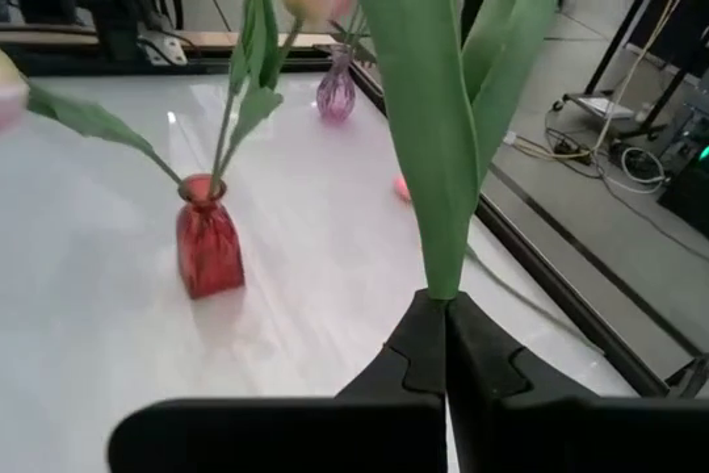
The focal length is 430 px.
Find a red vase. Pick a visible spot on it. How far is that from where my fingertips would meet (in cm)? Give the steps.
Where the fingertips would meet: at (442, 310), depth ≈ 10.9 cm
Red vase: at (208, 241), depth ≈ 37.7 cm
Forward = object depth - fingertip depth = 37.7 - 10.9 = 26.8 cm
Right of the fingertips ≈ -18.3 cm
Down from the fingertips ≈ -1.5 cm
Distance = sqrt(forward^2 + right^2 + down^2) = sqrt(26.8^2 + (-18.3)^2 + (-1.5)^2) = 32.5 cm
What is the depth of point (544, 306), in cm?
51.0
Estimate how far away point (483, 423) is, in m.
0.066
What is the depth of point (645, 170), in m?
2.845
